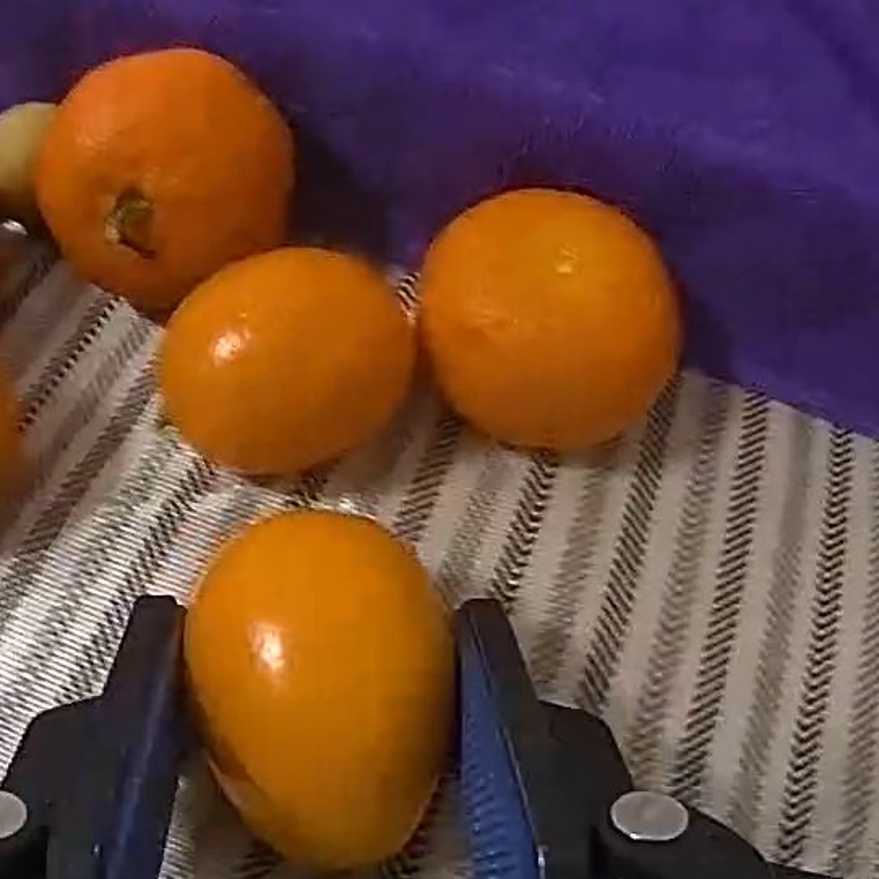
The oblong orange fruit has a width of 2.9 centimetres.
The direct distance between the purple towel at (626, 30) and the oblong orange fruit at (317, 686) works out to 17.7 centimetres.
The depth of the oblong orange fruit is 9.8 centimetres.
